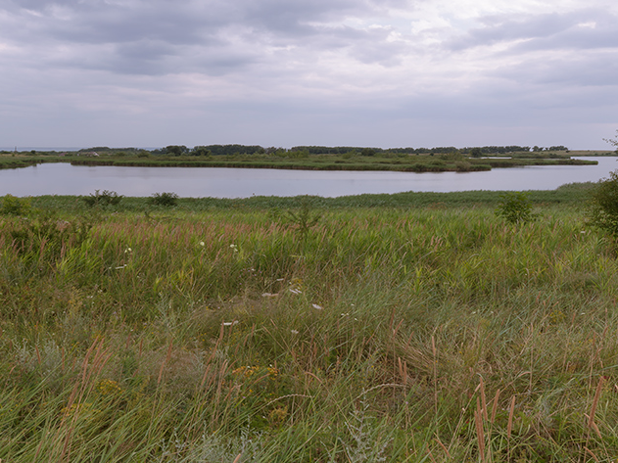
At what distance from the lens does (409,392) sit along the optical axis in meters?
2.95

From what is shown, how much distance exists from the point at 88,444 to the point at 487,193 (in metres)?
46.2

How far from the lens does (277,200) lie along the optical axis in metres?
39.9

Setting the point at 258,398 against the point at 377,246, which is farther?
the point at 377,246

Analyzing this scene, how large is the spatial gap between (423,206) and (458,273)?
30.6 m

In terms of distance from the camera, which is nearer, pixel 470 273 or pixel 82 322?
pixel 82 322

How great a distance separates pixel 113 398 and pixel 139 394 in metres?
0.12

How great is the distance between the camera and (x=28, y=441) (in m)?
2.12

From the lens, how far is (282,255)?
21.5 ft

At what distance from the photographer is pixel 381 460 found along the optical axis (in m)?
1.98

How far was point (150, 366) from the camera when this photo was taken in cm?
297

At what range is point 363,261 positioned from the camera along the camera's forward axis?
21.0 ft

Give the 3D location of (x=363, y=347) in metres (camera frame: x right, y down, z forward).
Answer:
(0.37, 0.79, 3.66)

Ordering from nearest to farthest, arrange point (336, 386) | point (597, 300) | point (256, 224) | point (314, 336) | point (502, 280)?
point (336, 386), point (314, 336), point (597, 300), point (502, 280), point (256, 224)

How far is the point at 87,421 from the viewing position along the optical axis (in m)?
2.30

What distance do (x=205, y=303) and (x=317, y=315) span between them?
1235mm

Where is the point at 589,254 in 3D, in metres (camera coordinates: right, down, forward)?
(3.67, 0.30, 7.08)

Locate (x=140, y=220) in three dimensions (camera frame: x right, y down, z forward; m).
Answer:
(-3.13, -0.20, 10.09)

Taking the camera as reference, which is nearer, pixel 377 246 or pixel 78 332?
pixel 78 332

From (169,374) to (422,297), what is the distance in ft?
8.67

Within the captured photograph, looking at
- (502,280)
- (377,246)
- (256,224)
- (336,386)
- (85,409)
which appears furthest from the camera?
(256,224)

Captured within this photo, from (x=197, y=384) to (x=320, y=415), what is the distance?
68 cm

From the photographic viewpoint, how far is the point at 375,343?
364 cm
